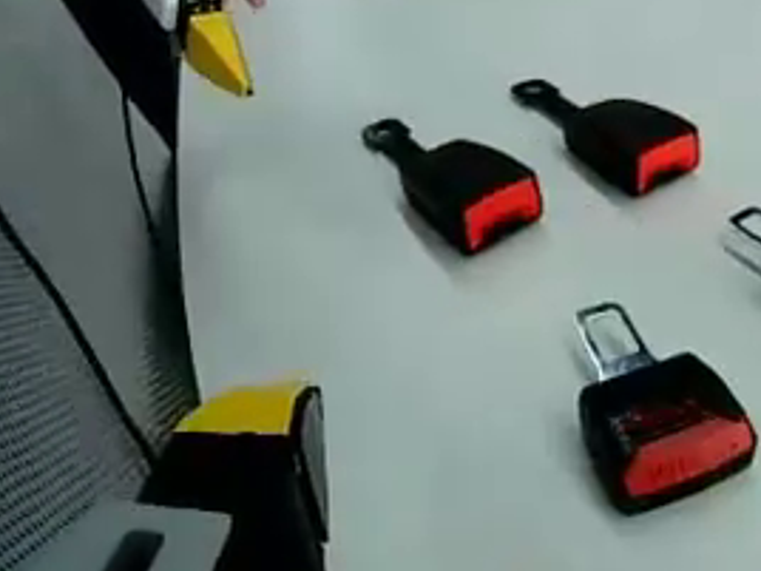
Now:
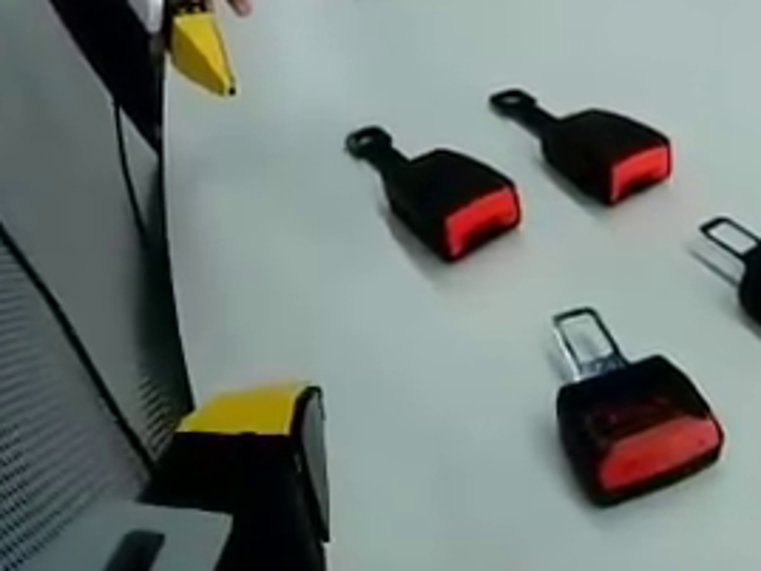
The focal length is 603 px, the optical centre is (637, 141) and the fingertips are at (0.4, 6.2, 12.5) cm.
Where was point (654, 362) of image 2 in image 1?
[683, 360]
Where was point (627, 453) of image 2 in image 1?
[655, 458]
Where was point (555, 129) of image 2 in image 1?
[578, 118]
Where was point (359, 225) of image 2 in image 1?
[376, 219]
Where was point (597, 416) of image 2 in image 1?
[624, 418]
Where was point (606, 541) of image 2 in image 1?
[631, 548]
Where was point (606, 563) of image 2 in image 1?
out of view
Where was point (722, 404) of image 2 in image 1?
[755, 405]
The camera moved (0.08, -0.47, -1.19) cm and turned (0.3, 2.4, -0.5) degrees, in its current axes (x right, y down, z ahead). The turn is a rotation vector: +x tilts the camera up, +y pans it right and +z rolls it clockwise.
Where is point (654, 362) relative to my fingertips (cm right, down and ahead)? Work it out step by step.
Same point in image 1: (683, 360)
Lens distortion: small
Without the rotation = (683, 360) rotated by (-0.3, -2.4, 0.5) degrees = (656, 363)
Parallax in x = 656 - 654 = 2 px, too small to triangulate
Estimated depth: about 22.2 cm
Right of the camera: about 0.7 cm
Down from the camera: about 8.5 cm
Offset = (right, down, depth) - fingertips = (0.7, 8.5, 22.2) - (0.4, 6.2, 12.5) = (0.3, 2.3, 9.7) cm
Between the fingers? no
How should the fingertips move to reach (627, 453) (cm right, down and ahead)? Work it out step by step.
Same point in image 1: (655, 458)
Lens distortion: too large to triangulate
Estimated depth: about 18.9 cm
Right of the camera: about -0.3 cm
Down from the camera: about 10.8 cm
Offset = (right, down, depth) - fingertips = (-0.3, 10.8, 18.9) - (0.4, 6.2, 12.5) = (-0.7, 4.6, 6.4) cm
Between the fingers? no
